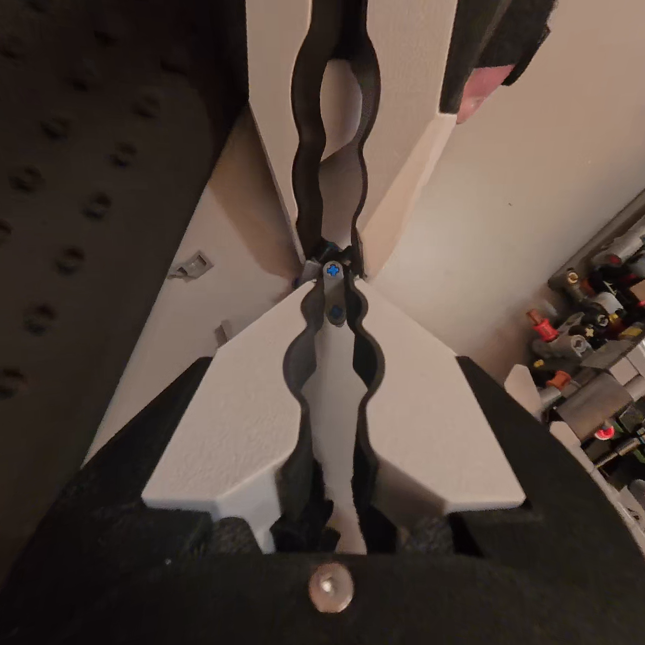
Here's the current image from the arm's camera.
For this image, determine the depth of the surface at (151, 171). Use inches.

around 5.8 inches

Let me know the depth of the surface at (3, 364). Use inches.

around 5.0 inches

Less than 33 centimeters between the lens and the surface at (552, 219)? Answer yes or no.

yes

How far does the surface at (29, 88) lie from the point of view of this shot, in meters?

around 0.141 meters

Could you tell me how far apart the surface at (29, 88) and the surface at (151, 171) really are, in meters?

around 0.049 meters

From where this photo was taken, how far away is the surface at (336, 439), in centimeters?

around 16.3 centimeters

